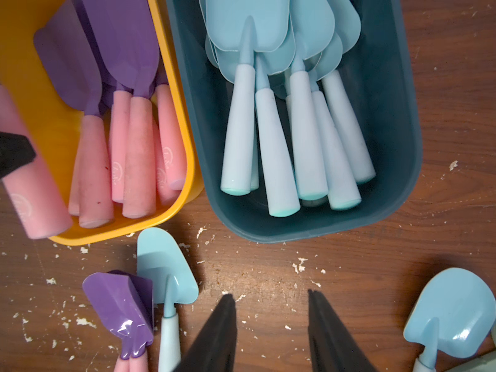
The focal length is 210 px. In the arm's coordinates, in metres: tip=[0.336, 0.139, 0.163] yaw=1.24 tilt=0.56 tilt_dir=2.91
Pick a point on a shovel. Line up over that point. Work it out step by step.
Shovel: pixel (163, 266)
Spot straight below the gripper: (267, 246)
Gap right in the image ≈ -0.121 m
Gap up in the image ≈ -0.023 m
Image right, in the arm's axes = (cos(yaw), sin(yaw)) = (cos(1.24), sin(1.24)) = (0.325, 0.946)
Image up, in the arm's axes = (-sin(yaw), cos(yaw)) = (-0.946, 0.325)
Move = gap right * image right + gap up * image up = -0.121 * (0.325, 0.946) + (-0.023) * (-0.946, 0.325) = (-0.018, -0.122) m
New position = tip + move = (0.336, 0.139) + (-0.018, -0.122) = (0.318, 0.017) m
Distance to move = sqrt((-0.018)^2 + (-0.122)^2) = 0.123 m
Lined up already (within 0.02 m)? 0.123 >= 0.02, so no
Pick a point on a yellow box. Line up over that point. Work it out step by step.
Yellow box: pixel (12, 19)
Spot straight below the gripper: (267, 246)
Gap right in the image ≈ -0.250 m
Gap up in the image ≈ 0.210 m
Image right, in the arm's axes = (cos(yaw), sin(yaw)) = (cos(1.24), sin(1.24)) = (0.325, 0.946)
Image up, in the arm's axes = (-sin(yaw), cos(yaw)) = (-0.946, 0.325)
Move = gap right * image right + gap up * image up = -0.250 * (0.325, 0.946) + 0.210 * (-0.946, 0.325) = (-0.280, -0.168) m
New position = tip + move = (0.336, 0.139) + (-0.280, -0.168) = (0.056, -0.029) m
Distance to move = sqrt((-0.280)^2 + (-0.168)^2) = 0.327 m
Lined up already (within 0.02 m)? 0.327 >= 0.02, so no
